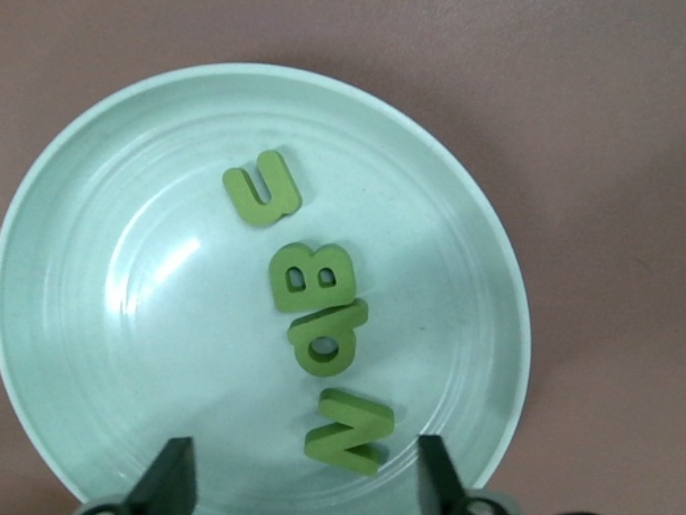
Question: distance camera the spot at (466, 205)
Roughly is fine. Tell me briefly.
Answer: Looking through the camera, the spot at (466, 205) is about 17 cm away.

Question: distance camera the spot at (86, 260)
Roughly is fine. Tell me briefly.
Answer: Looking through the camera, the spot at (86, 260) is about 20 cm away.

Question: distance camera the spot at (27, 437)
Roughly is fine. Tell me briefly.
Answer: Looking through the camera, the spot at (27, 437) is about 24 cm away.

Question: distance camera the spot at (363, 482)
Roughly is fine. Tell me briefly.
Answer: Looking through the camera, the spot at (363, 482) is about 21 cm away.

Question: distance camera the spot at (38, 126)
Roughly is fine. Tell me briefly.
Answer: Looking through the camera, the spot at (38, 126) is about 20 cm away.

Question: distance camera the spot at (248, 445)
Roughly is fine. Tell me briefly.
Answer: Looking through the camera, the spot at (248, 445) is about 22 cm away.

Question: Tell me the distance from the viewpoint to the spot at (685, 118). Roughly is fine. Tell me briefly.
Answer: In camera coordinates, the spot at (685, 118) has a depth of 18 cm.

